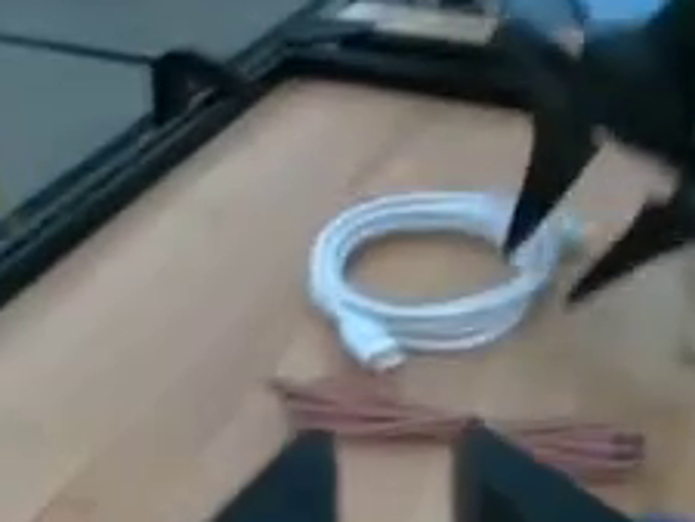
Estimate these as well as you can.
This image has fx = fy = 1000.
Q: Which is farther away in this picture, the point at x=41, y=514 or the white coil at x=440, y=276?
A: the white coil at x=440, y=276
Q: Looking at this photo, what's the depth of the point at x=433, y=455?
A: 44.2 cm
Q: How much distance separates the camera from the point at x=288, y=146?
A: 70.2 cm
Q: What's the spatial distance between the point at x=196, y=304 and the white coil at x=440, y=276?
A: 13.6 cm
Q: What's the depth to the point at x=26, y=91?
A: 309.9 cm
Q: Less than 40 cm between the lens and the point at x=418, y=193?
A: no
